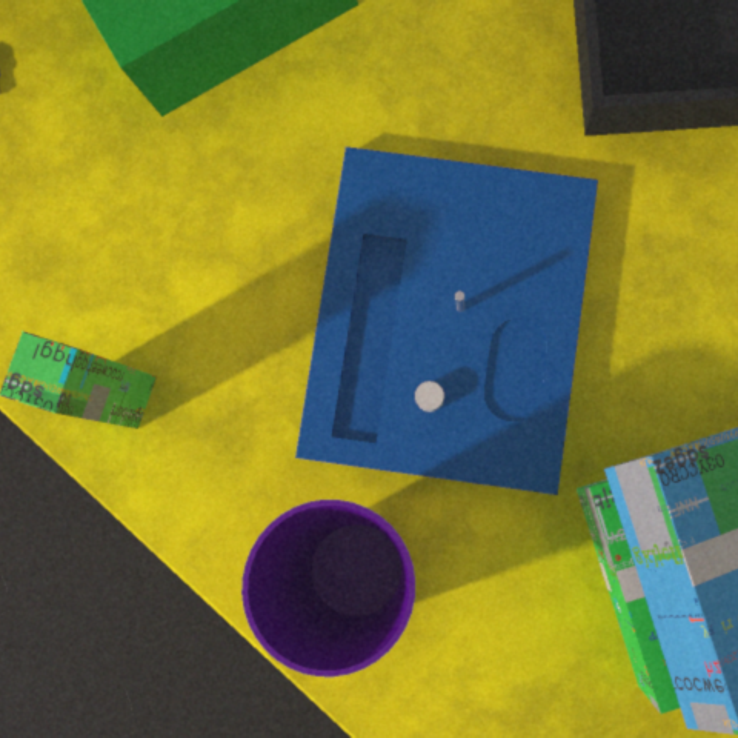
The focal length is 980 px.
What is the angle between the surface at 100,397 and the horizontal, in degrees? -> About 90 degrees.
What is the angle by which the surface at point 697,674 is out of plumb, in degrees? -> About 27 degrees.
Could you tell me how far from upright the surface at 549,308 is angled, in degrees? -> About 90 degrees.
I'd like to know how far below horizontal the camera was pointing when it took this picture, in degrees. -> About 80 degrees.
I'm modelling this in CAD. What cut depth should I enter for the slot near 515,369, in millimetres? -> About 3 mm.
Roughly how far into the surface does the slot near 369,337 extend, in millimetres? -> About 6 mm.
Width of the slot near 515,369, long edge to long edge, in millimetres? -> About 34 mm.
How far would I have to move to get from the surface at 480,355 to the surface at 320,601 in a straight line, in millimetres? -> About 172 mm.
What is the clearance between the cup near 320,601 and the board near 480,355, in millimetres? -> About 29 mm.
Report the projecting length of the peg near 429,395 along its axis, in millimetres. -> About 12 mm.
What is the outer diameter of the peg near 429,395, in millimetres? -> About 17 mm.
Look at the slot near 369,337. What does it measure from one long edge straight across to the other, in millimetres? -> About 27 mm.
